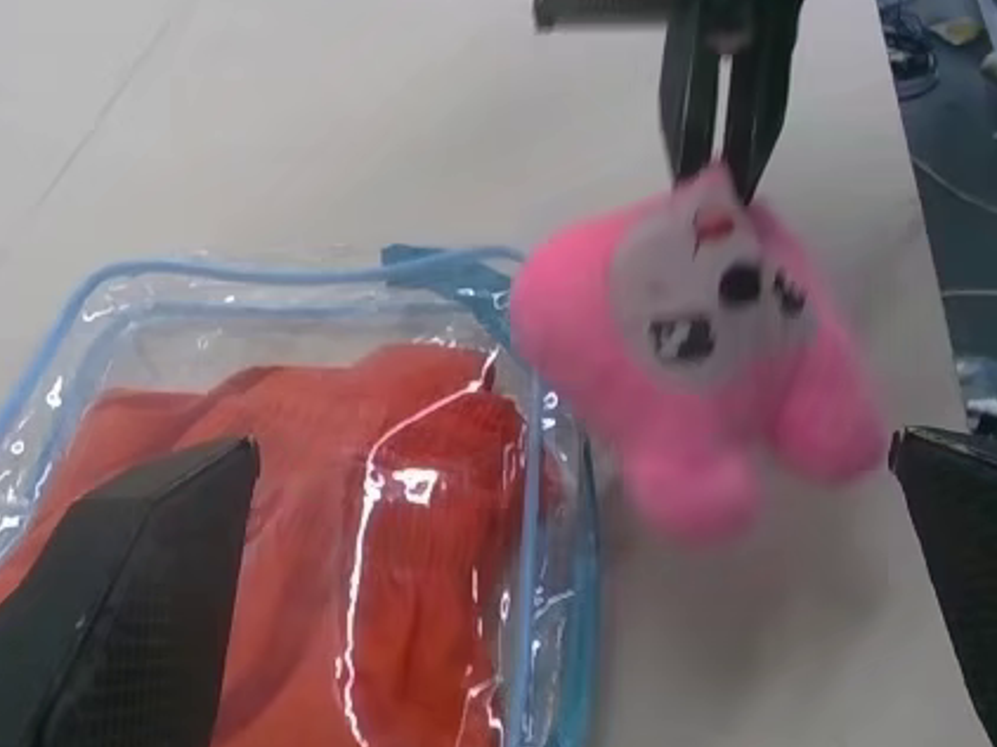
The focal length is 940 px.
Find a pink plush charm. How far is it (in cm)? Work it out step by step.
Pixel: (674, 313)
Opposite edges: (618, 212), (757, 491)
Size in the image = √((757 - 618)² + (491 - 212)²) = 312 px
True size ≈ 8.0 cm
Depth = focal length · true size / size in the image = 940 · 8.0 / 312 = 24.1 cm
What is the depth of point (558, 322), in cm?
23.5
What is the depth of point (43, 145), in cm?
49.2
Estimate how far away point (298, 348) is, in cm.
34.9
